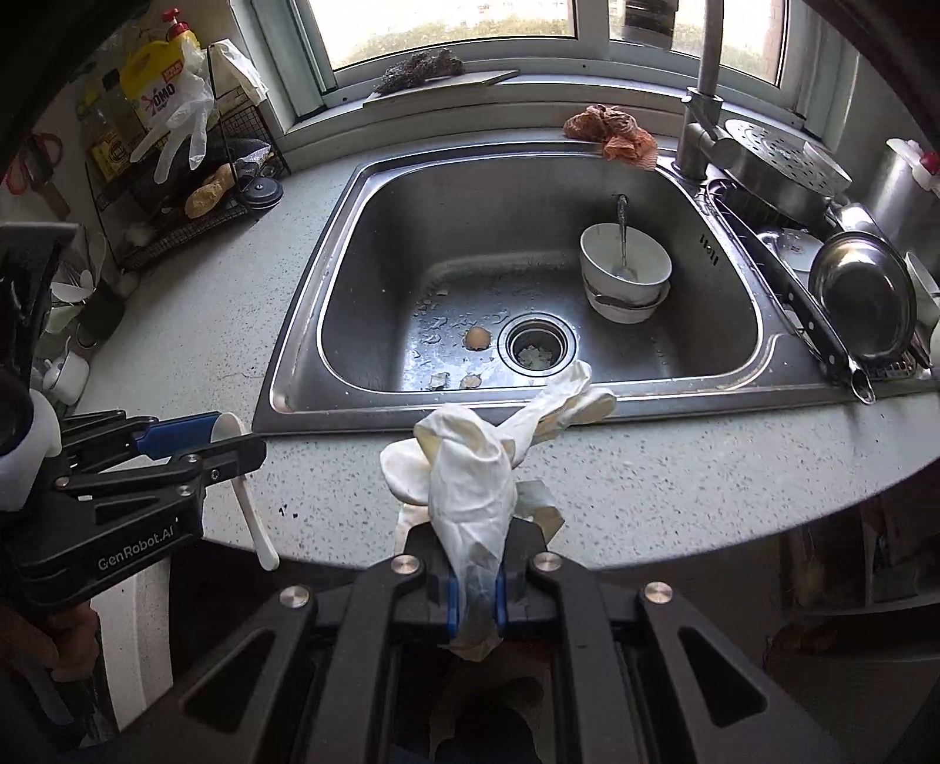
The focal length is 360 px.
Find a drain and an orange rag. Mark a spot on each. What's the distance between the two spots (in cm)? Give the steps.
Drain: pixel (536, 343), depth ≈ 48.9 cm
Orange rag: pixel (608, 126), depth ≈ 33.8 cm
Difference in the image plane ≈ 29.3 cm
Depth difference = 48.9 − 33.8 = 15.1 cm
Total distance = √(difference in the image plane² + depth difference²) = √(29.3² + 15.1²) = 33.0 cm
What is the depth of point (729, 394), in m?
0.194
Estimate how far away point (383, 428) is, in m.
0.219
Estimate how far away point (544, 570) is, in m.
0.074
